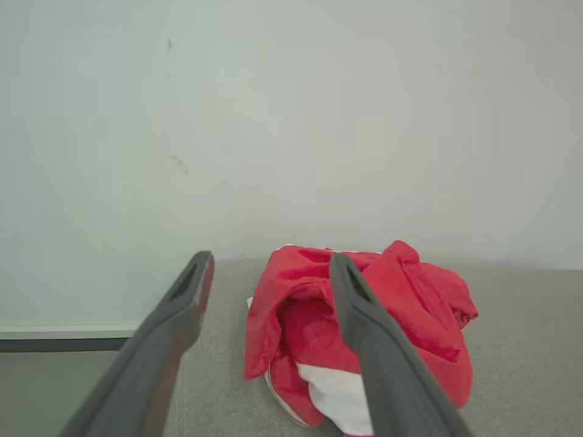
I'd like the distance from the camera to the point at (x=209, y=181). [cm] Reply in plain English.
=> The range from the camera to the point at (x=209, y=181) is 49.5 cm.
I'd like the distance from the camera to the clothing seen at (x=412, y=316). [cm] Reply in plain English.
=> The range from the camera to the clothing seen at (x=412, y=316) is 19.8 cm.
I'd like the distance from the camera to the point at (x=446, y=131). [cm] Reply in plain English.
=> The range from the camera to the point at (x=446, y=131) is 55.0 cm.
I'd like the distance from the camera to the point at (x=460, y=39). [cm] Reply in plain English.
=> The range from the camera to the point at (x=460, y=39) is 48.1 cm.
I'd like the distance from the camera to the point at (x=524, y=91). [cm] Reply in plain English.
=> The range from the camera to the point at (x=524, y=91) is 54.3 cm.
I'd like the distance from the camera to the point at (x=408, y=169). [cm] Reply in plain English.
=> The range from the camera to the point at (x=408, y=169) is 57.0 cm.
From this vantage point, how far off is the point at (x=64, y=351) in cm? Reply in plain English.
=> The camera is separated from the point at (x=64, y=351) by 56.8 cm.
